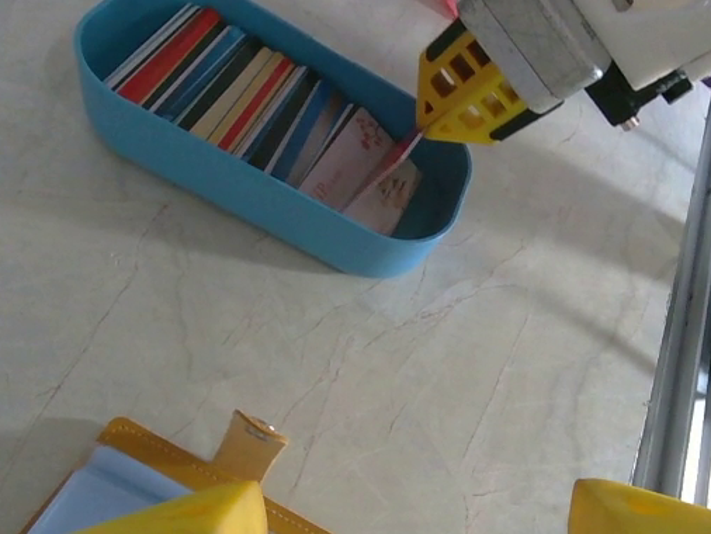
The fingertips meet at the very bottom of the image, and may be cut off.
in-hand camera vertical offset from the tool axis to the blue tray seen at (118, 25): 0.08 meters up
fingertip-to-blue tray seen at (118, 25) lateral offset: 0.14 meters left
